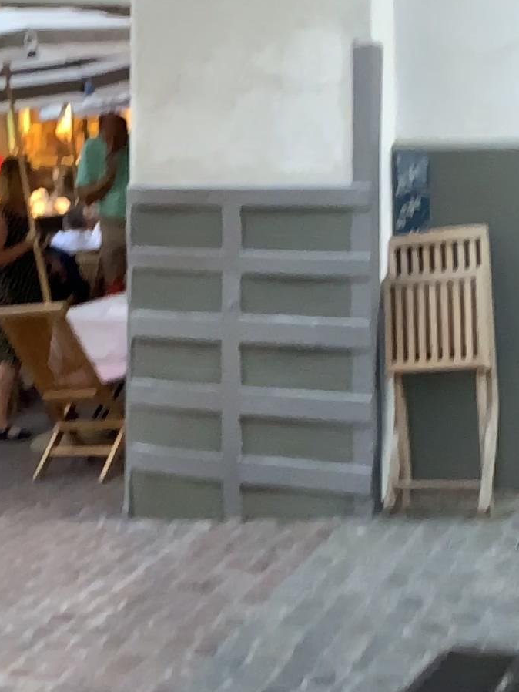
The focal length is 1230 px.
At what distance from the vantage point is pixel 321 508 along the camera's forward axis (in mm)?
4758

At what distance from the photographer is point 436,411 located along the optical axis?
181 inches

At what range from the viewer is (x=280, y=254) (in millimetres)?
4700

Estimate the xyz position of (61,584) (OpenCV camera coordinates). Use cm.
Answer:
(-74, 89, 460)

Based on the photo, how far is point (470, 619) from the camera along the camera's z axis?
3669 mm

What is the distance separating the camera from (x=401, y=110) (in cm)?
460

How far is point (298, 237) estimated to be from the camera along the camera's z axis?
15.3 ft

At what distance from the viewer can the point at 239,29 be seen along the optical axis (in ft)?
15.3

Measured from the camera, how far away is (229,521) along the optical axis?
494cm

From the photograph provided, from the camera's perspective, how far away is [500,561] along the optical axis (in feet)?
13.3
